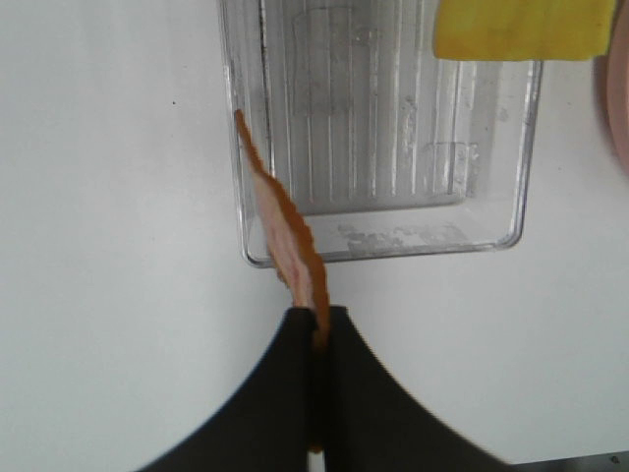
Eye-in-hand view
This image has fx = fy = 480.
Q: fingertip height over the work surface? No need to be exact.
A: About 6 inches
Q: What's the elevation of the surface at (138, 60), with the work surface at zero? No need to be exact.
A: About 0 inches
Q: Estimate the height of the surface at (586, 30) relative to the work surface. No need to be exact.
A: About 3 inches
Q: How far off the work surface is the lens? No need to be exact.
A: About 10 inches
